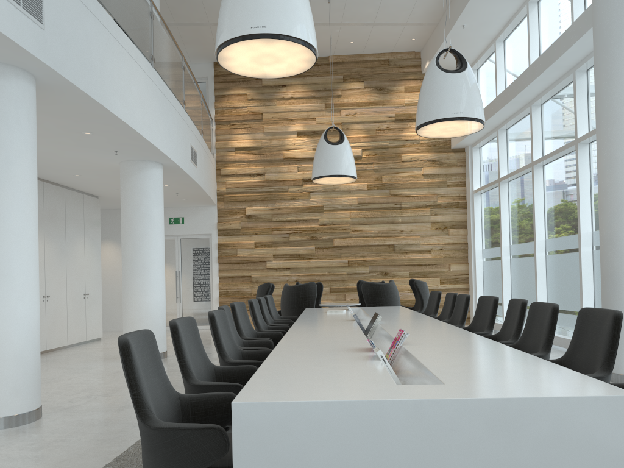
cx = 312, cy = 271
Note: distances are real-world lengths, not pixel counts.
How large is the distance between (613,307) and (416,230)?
7519 mm

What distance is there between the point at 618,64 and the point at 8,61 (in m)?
5.95

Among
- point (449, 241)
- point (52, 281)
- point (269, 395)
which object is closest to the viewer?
point (269, 395)

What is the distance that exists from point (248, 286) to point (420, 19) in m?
7.19

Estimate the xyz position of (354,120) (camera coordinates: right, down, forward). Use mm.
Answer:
(1057, -3701, 13290)

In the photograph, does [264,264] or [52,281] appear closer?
[52,281]

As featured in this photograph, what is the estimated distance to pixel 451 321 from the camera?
6.55 metres

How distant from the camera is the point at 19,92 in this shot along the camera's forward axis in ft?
15.4

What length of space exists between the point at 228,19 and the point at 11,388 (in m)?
3.56

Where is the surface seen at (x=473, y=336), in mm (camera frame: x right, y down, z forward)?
(1206, 482, 4030)

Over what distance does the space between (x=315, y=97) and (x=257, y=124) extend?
1.59 meters

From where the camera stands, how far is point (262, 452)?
2015 millimetres

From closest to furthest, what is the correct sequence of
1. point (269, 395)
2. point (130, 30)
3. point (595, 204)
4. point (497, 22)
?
point (269, 395), point (130, 30), point (595, 204), point (497, 22)

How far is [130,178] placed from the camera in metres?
8.34

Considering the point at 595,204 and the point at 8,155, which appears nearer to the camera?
the point at 8,155

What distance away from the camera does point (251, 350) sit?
443 cm

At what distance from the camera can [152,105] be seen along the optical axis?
7.42 meters

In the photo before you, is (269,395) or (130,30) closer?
(269,395)

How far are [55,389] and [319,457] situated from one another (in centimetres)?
522

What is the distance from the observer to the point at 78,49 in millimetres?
5238

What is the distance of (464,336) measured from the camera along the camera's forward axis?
4.00 m

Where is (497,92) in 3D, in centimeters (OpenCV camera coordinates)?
(387, -373, 1127)

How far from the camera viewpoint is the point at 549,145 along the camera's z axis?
938 cm
